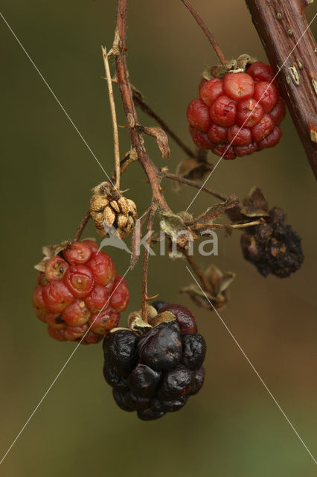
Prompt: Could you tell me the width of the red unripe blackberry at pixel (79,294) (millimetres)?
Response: 14 millimetres

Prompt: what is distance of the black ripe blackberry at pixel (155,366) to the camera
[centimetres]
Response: 9.8 centimetres

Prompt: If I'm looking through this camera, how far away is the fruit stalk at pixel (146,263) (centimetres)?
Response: 10.1 centimetres

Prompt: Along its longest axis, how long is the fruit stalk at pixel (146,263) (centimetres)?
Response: 1.7 centimetres

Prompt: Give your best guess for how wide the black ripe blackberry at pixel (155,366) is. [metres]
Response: 0.015 metres

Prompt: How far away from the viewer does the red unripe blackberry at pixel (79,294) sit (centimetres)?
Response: 10.4 centimetres

